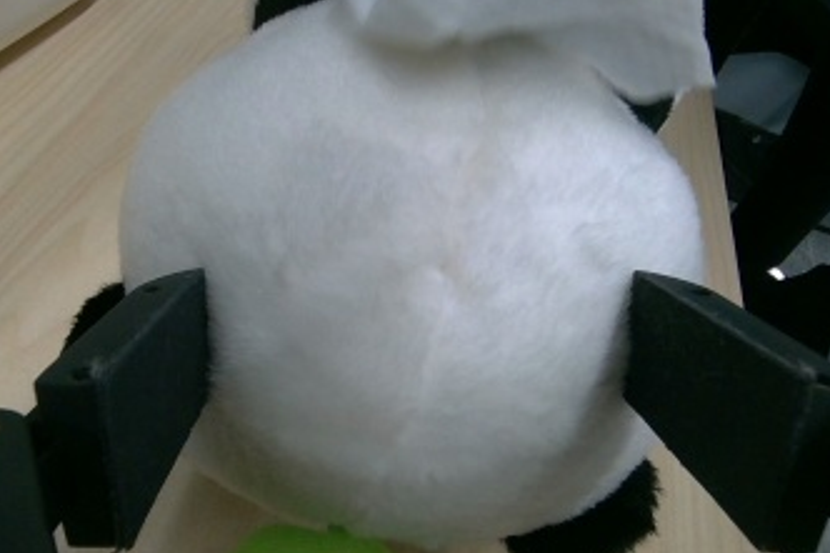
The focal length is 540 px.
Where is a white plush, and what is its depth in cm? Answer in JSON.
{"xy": [421, 196], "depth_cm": 7.9}
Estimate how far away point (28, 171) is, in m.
0.204
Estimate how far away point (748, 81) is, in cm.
134.7
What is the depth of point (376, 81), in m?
0.085
